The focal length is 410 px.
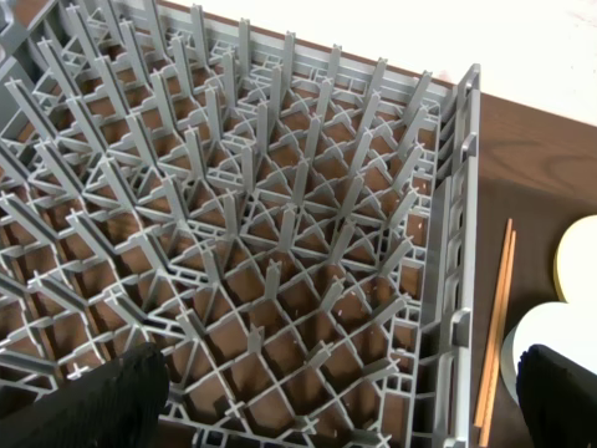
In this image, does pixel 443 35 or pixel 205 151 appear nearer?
pixel 205 151

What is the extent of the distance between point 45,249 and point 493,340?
0.449m

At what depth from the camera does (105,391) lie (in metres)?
0.081

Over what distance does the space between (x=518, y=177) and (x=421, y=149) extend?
182 millimetres

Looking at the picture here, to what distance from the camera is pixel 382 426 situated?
13.66 inches

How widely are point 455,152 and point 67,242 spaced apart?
0.404 meters

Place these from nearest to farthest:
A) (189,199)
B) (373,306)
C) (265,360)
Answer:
(265,360) < (373,306) < (189,199)

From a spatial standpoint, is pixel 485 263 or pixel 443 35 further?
pixel 443 35

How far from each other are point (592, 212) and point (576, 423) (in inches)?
21.21

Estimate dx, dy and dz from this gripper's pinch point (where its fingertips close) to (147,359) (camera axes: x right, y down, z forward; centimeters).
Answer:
(-4.3, -0.3, 0.2)

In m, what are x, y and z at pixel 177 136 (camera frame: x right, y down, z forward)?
(-0.133, -0.097, 0.461)

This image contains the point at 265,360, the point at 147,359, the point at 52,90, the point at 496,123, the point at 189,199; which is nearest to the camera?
the point at 147,359

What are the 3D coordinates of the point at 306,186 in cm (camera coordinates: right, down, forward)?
(1.0, -4.2, 45.5)

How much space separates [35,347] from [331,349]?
250mm

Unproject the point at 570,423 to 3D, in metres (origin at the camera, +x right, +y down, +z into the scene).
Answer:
(0.050, 0.037, 0.070)

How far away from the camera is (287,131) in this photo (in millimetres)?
477

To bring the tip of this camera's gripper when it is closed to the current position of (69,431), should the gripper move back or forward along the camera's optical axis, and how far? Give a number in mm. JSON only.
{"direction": "back", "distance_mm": 24}

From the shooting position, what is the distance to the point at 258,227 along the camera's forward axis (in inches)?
16.72

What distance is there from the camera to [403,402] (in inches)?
14.06

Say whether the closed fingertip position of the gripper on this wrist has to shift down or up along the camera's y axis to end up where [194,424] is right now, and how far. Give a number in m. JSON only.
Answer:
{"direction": "down", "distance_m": 0.129}

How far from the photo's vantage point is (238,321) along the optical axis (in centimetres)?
38.0

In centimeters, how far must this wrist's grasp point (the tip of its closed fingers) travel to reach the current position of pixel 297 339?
28.9

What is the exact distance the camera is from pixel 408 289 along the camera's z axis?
1.343 feet

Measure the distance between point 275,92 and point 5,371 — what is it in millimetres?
366

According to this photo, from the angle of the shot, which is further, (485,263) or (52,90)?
(52,90)

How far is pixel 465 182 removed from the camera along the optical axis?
38.0 centimetres

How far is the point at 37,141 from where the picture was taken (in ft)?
1.460
